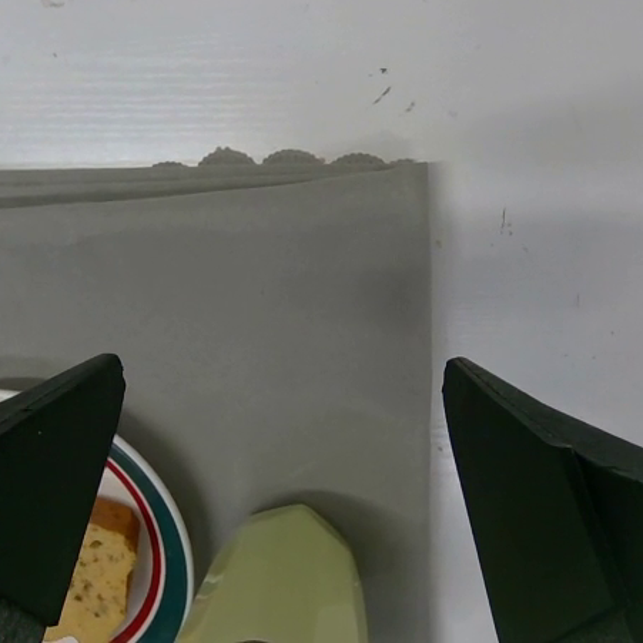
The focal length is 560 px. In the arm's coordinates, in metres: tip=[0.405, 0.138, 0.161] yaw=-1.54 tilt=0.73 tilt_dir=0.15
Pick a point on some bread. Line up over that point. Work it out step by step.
Bread: pixel (94, 610)
Where the gripper would land: (321, 295)
Error right in the image ≈ -0.118 m
Error up in the image ≈ -0.167 m
Image right, in the arm's axes = (cos(yaw), sin(yaw)) = (cos(-1.54), sin(-1.54)) = (0.031, -1.000)
Image up, in the arm's axes = (-sin(yaw), cos(yaw)) = (1.000, 0.031)
Move = error right × image right + error up × image up = -0.118 × (0.031, -1.000) + (-0.167) × (1.000, 0.031) = (-0.171, 0.113) m
Goal = tip + move = (0.405, 0.138) + (-0.171, 0.113) = (0.234, 0.251) m
Distance to move = √((-0.171)² + 0.113²) = 0.205 m
Lined up already (within 0.02 m)? 0.205 ≥ 0.02, so no
